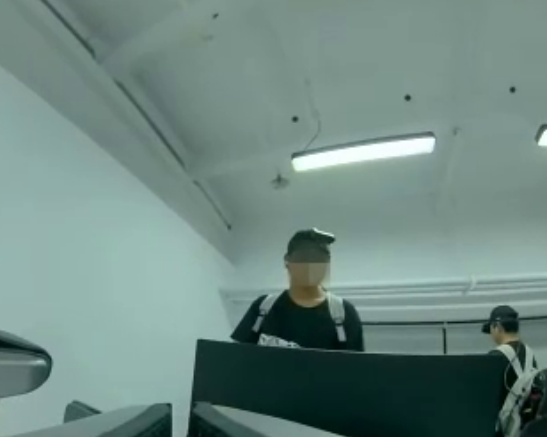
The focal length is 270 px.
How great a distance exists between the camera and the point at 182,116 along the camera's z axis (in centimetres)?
261.9

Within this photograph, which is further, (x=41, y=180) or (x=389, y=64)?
(x=389, y=64)

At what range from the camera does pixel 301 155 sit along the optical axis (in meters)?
2.386

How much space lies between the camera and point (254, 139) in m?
2.909

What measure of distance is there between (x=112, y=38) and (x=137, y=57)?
14.13 inches

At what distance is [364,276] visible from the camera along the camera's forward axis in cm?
305.8

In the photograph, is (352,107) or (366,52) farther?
(352,107)

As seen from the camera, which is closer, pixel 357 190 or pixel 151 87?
pixel 151 87

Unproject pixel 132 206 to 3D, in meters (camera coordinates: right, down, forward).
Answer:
(-1.121, -0.128, 1.972)

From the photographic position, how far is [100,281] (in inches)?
57.11

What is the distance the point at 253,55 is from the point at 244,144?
0.966 meters

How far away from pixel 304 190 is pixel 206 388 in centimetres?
307.4

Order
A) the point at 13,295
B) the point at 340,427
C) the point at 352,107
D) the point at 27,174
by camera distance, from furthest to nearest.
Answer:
the point at 352,107 → the point at 27,174 → the point at 13,295 → the point at 340,427

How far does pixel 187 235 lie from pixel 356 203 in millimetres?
2098

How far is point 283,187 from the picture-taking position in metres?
2.845

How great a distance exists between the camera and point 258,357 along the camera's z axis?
49.4 centimetres

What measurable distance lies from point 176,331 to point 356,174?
254.9cm

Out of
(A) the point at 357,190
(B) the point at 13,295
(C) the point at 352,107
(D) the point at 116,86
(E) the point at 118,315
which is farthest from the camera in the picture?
(A) the point at 357,190

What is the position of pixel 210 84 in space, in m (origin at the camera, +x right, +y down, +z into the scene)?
(-0.512, -1.255, 2.381)

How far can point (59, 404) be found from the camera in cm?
89.3

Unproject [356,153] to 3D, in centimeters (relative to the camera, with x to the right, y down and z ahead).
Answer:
(68.5, -53.4, 231.6)

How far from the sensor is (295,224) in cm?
362.3

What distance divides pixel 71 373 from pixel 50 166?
1321 mm
